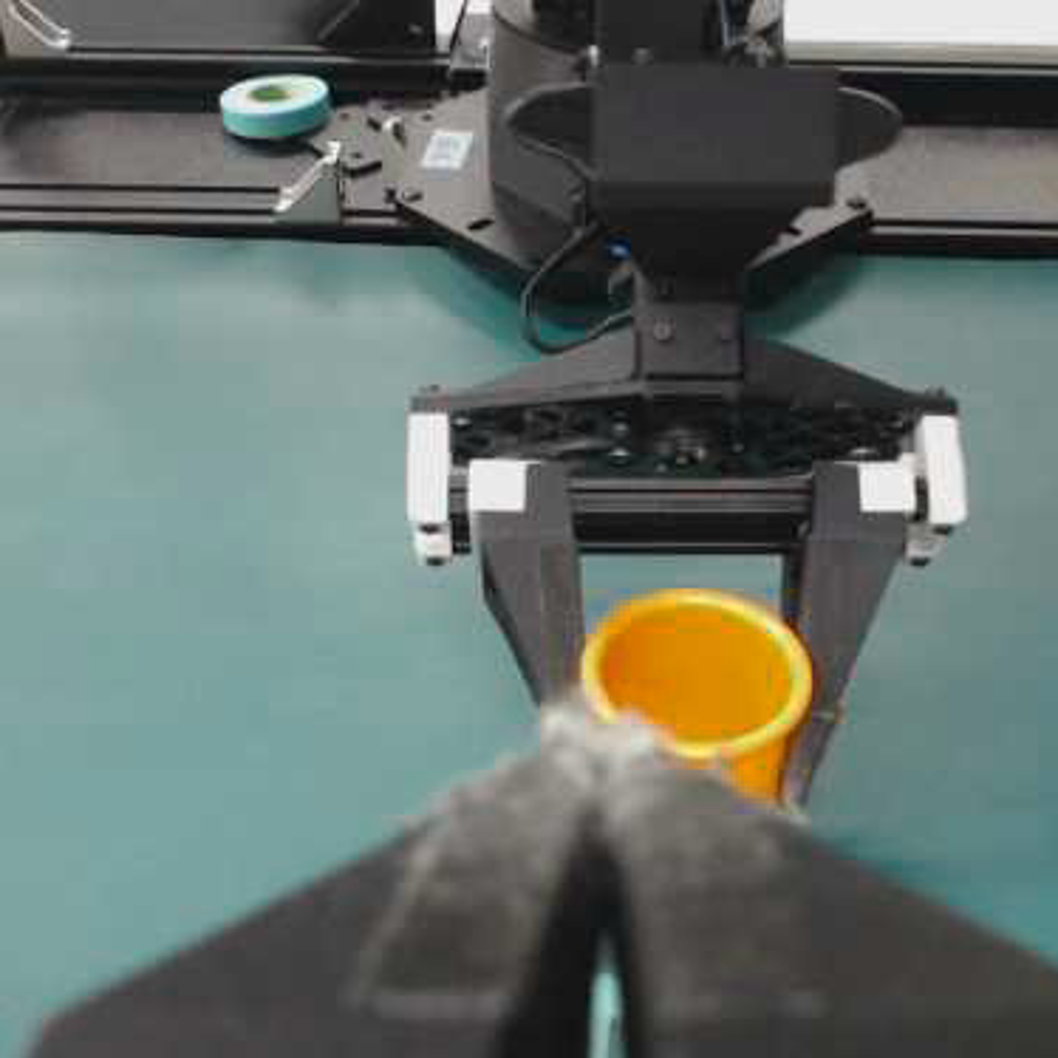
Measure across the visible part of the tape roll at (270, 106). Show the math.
Real size ≈ 3.7 cm
Opposite edges: (219, 108), (332, 108)
Apparent size = 332 - 219 = 113 px
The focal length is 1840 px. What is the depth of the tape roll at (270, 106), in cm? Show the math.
Depth = focal length · real size / apparent size = 1840 · 3.7 / 113 = 60.2 cm
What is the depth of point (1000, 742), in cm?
38.9
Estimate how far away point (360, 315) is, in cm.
53.0
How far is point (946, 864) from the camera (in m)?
0.362
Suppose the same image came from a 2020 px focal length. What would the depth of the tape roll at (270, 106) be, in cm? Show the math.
Depth = focal length · real size / apparent size = 2020 · 3.7 / 113 = 66.1 cm
